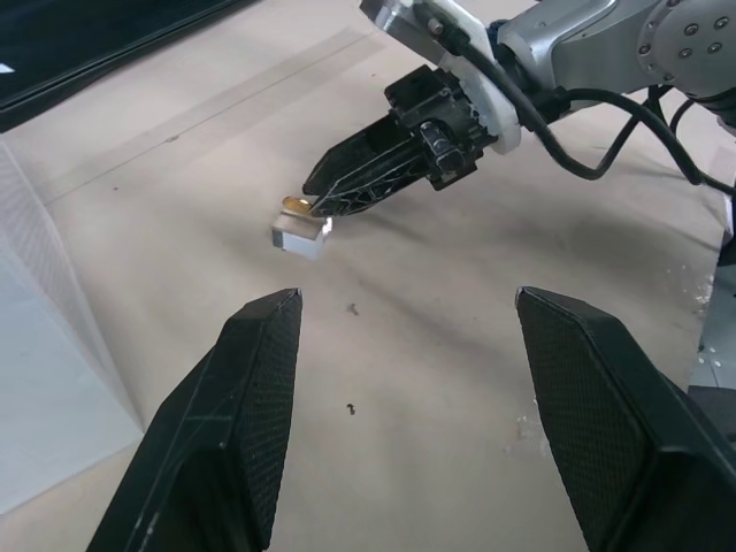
[request] What is the true 3D distance from the spot at pixel 337,284 to the spot at pixel 523,89? Answer in cm. Round it.
[reply] 15
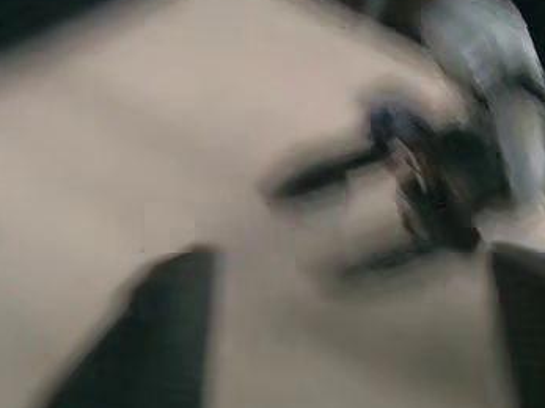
[request] What is the true 3D distance from the spot at pixel 534,270 to the spot at pixel 504,65? Answer in cm. Round it.
[reply] 23
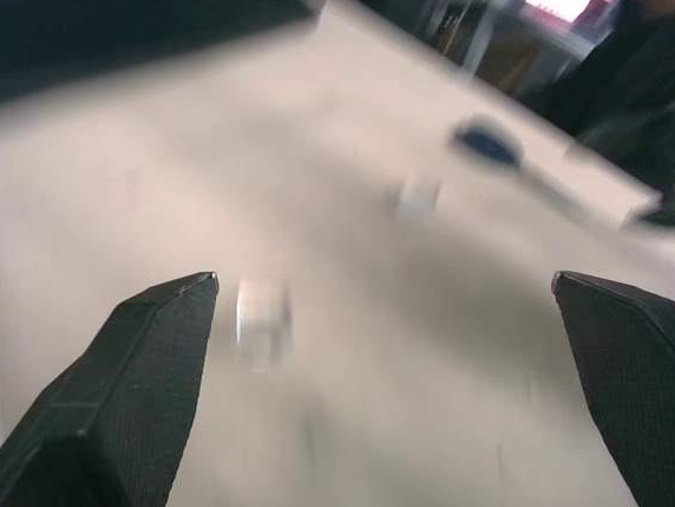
[request] What is the true 3D distance from the spot at pixel 314,460 to the spot at pixel 126,487? Answer in cm. Round it.
[reply] 17
